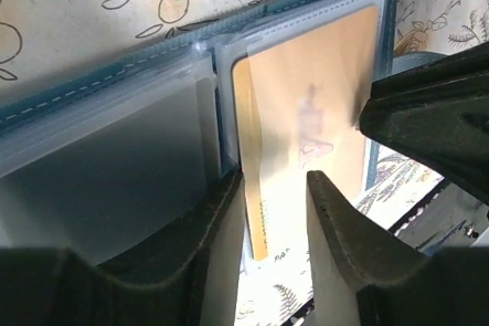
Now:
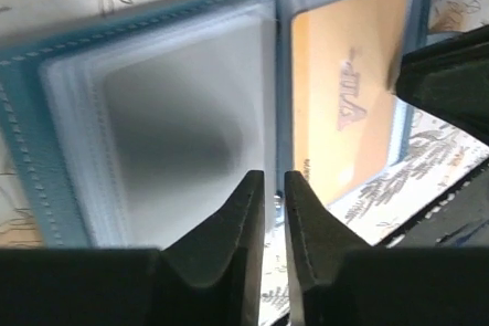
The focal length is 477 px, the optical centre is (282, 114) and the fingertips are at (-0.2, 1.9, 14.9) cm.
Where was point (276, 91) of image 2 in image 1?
[220, 146]
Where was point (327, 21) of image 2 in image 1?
[276, 62]
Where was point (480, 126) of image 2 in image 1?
[451, 166]
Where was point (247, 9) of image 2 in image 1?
[178, 71]
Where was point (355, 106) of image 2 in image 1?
[320, 142]
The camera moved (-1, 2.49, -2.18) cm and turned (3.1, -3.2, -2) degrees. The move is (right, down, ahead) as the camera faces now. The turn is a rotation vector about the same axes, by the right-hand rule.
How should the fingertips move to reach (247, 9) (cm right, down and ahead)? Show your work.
Match in image 1: (178, 71)
Lens distortion: small
With the camera's turn undone = (178, 71) rotated by (-3.1, 3.2, 2) degrees = (207, 94)
Shift in y = 94 - 9 = 85 px
Pixels from centre = 94 - 114 = -20 px
Depth = (focal length * move down - pixels from centre * move ahead) / shift = (477 * 2.49 - (-20) * (-2.18)) / 85 = (1187.73 - 43.6) / 85 = 1144.13 / 85 = 13.5 cm
Right of the camera = (x - centre x) * depth / focal length = (247 - 282) * 13.5 / 477 = -1.0 cm
Down from the camera = (y - centre y) * depth / focal length = (9 - 114) * 13.5 / 477 = -3.0 cm
From the fingertips = (right, down, depth) - fingertips = (-1.0, -3.0, 13.5) - (-0.2, 1.9, 14.9) = (-0.8, -4.9, -1.4) cm
If I closed now, would that point be between the fingertips? no
